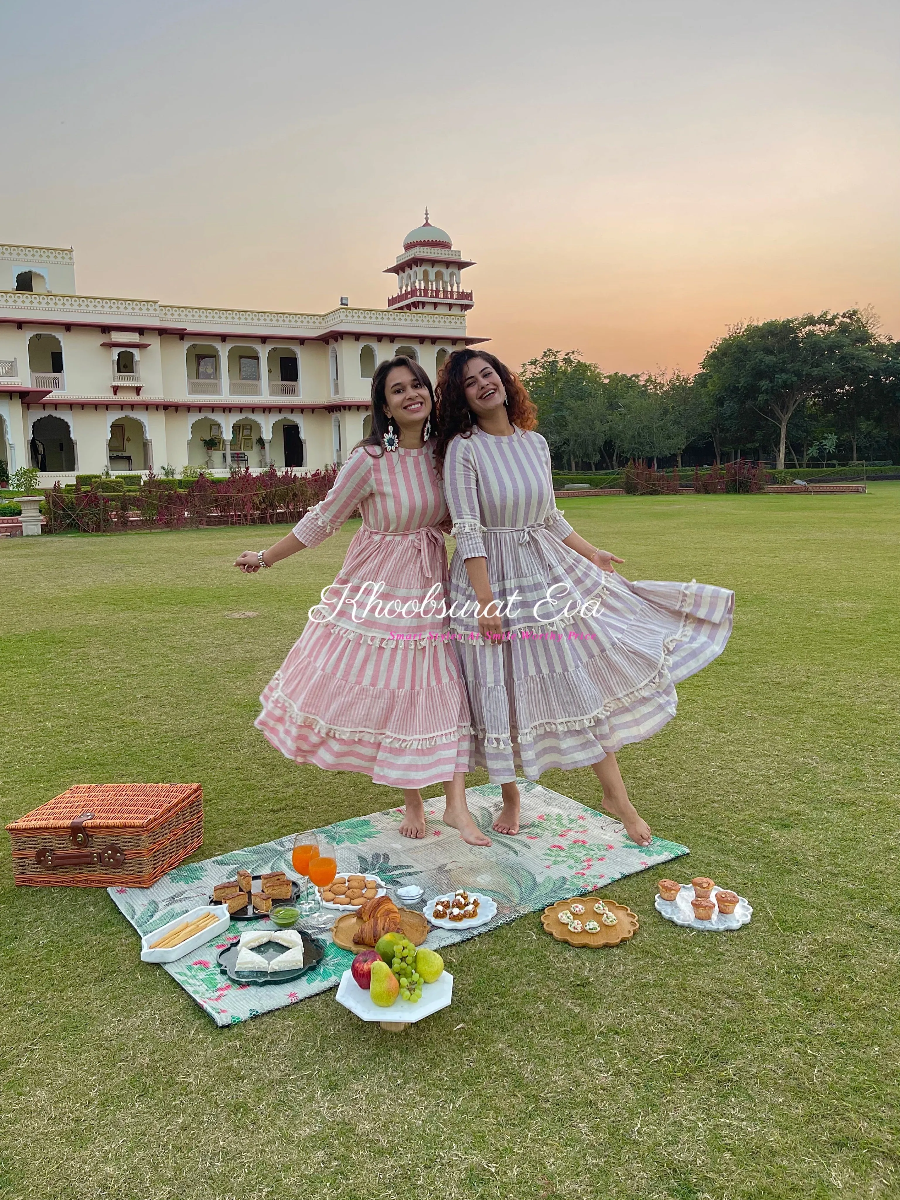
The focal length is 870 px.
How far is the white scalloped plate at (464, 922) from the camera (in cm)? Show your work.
Opposite edges: (423, 911), (497, 911)
Actual span ≈ 23.9 cm
Span in pixels = 497 - 423 = 74 px
Distance from the camera = focal length * actual span / span in pixels = 870 * 23.9 / 74 = 281.0 cm
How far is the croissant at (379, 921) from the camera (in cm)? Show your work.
Opposite edges: (374, 898), (374, 946)
Actual span ≈ 14.2 cm
Span in pixels = 946 - 898 = 48 px
Distance from the camera = focal length * actual span / span in pixels = 870 * 14.2 / 48 = 257.4 cm
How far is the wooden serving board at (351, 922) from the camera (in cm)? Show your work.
Opposite edges: (331, 936), (429, 924)
Actual span ≈ 30.3 cm
Span in pixels = sqrt((429 - 331)^2 + (936 - 924)^2) = 99 px
Distance from the camera = focal length * actual span / span in pixels = 870 * 30.3 / 99 = 266.3 cm
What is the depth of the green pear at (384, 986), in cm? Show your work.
Opposite edges: (384, 962), (384, 1007)
Actual span ≈ 11.6 cm
Span in pixels = 1007 - 962 = 45 px
Distance from the camera = focal length * actual span / span in pixels = 870 * 11.6 / 45 = 224.3 cm
